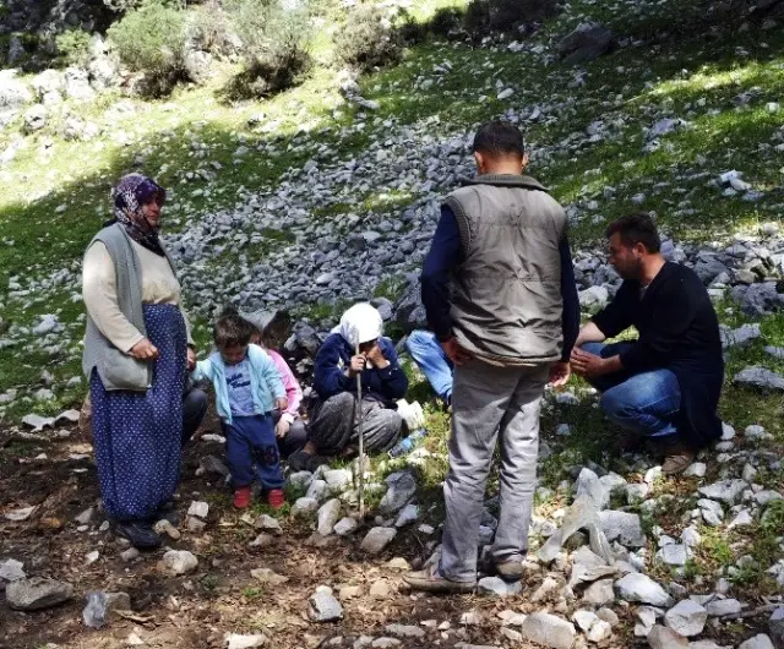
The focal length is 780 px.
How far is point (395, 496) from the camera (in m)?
5.78
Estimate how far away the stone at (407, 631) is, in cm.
435.9
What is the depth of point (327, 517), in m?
5.71
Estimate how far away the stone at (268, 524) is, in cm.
581.2
